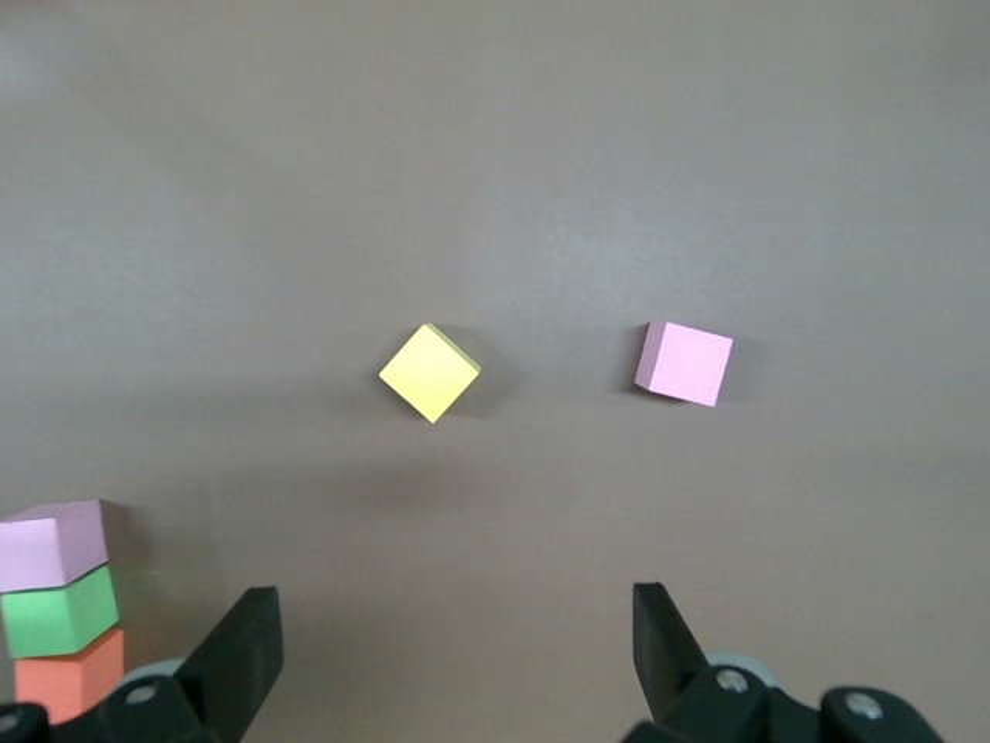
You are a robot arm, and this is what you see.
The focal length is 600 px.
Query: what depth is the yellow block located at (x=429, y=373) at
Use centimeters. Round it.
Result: 51cm
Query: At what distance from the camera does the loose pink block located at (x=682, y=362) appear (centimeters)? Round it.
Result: 51cm
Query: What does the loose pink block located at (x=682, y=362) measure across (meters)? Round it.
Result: 0.08m
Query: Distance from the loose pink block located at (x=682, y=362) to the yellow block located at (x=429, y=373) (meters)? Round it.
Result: 0.22m
